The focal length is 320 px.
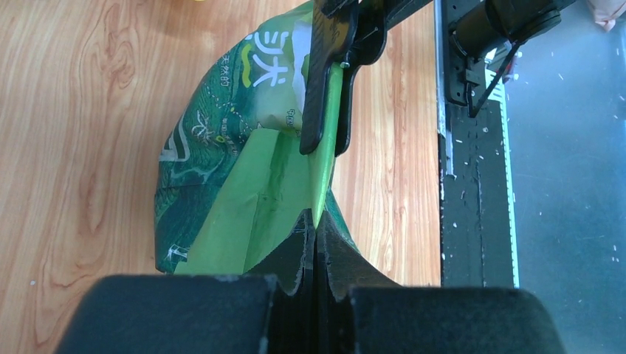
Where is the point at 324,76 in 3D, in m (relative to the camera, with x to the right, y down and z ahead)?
(0.002, -0.043, 0.133)

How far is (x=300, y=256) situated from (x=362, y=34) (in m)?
0.092

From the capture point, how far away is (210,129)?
0.634 ft

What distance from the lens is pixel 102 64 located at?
27.8 centimetres

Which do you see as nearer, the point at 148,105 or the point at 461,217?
the point at 148,105

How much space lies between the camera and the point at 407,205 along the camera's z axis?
1.246ft

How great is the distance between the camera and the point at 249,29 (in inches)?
13.41

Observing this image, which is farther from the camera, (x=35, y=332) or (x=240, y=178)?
(x=35, y=332)

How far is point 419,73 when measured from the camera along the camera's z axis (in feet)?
1.405

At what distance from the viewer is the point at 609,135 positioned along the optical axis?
0.583 m

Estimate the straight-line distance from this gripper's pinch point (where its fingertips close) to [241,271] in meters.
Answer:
0.049

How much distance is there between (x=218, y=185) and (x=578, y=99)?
661 millimetres

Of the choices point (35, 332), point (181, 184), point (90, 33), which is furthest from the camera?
point (90, 33)

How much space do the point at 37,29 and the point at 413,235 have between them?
41.1 centimetres

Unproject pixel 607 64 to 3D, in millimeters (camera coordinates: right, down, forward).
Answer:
(573, -229, 626)

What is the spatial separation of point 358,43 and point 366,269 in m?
0.093

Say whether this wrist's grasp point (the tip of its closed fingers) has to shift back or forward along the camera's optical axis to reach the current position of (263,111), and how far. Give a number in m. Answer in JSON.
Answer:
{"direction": "forward", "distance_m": 0.022}

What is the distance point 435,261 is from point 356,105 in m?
0.208

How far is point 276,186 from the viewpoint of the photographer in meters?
0.167

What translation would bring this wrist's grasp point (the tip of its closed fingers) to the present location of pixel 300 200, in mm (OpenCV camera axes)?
(-7, -8, 7)

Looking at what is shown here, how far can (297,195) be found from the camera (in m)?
0.160

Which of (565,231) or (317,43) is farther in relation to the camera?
(565,231)

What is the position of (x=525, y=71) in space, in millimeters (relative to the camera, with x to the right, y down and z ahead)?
(337, -177, 516)

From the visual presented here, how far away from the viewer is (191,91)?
30.5cm

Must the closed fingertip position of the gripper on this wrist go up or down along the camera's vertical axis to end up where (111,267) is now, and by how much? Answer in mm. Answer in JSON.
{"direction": "down", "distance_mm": 53}

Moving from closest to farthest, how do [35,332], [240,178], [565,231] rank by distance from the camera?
[240,178], [35,332], [565,231]

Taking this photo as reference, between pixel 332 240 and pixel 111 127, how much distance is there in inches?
10.06
